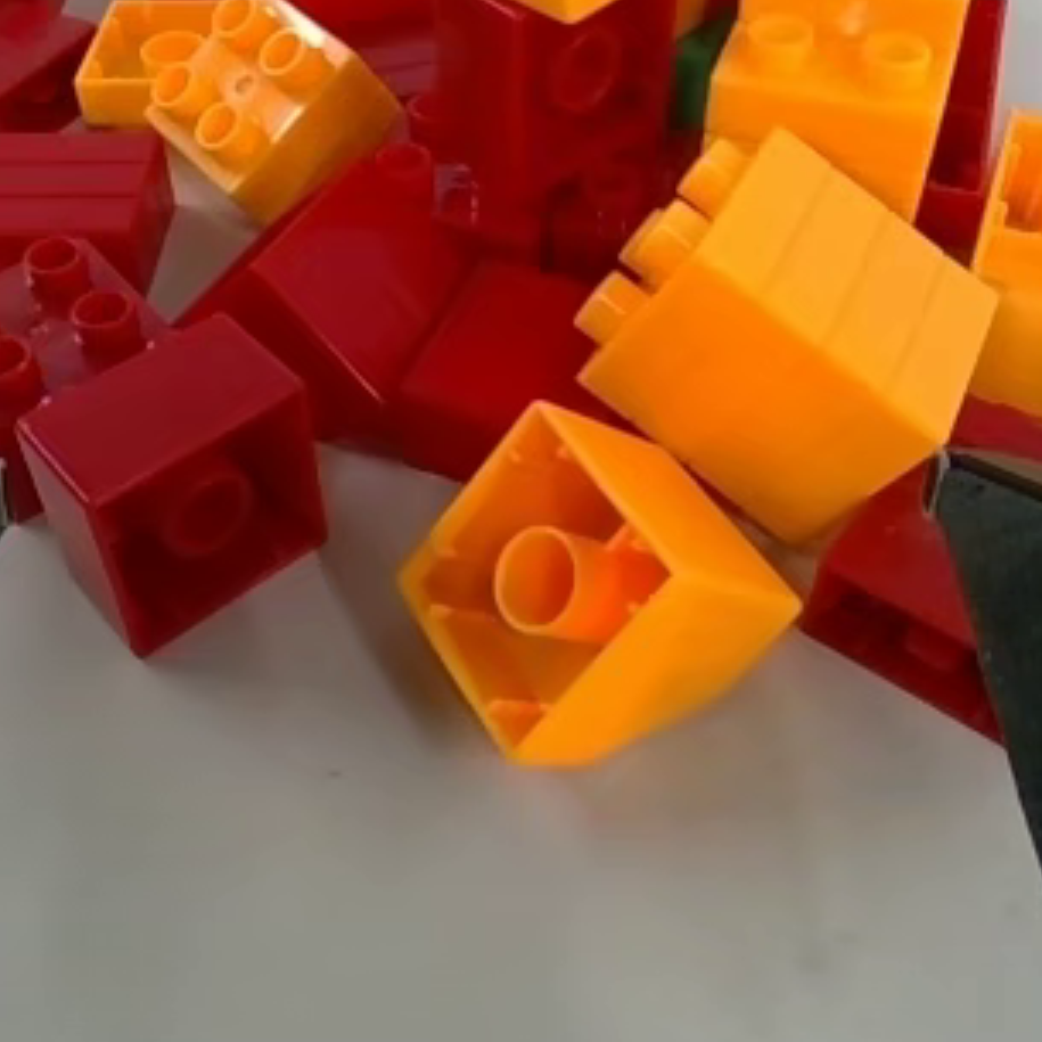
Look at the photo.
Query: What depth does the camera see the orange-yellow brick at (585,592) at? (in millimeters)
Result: About 139 mm.
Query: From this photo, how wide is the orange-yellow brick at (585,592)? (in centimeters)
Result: roughly 3.5 cm
